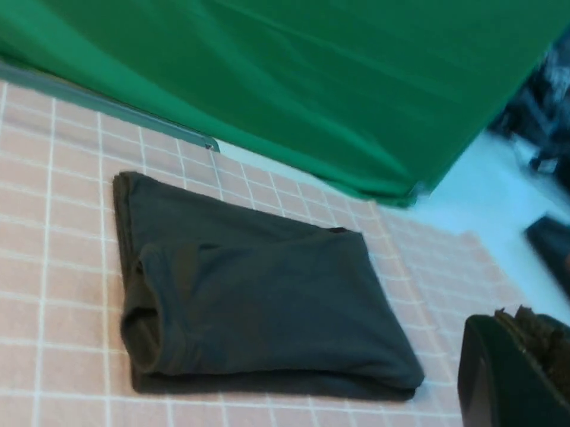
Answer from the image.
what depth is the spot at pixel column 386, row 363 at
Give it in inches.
21.6 inches.
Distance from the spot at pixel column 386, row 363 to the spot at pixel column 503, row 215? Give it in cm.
84.3 centimeters.
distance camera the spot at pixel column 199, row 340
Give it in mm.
416 millimeters.
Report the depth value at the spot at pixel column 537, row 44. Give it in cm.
76.2 centimeters.
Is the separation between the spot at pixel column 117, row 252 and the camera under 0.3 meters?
No.
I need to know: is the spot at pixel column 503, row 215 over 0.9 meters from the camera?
Yes.
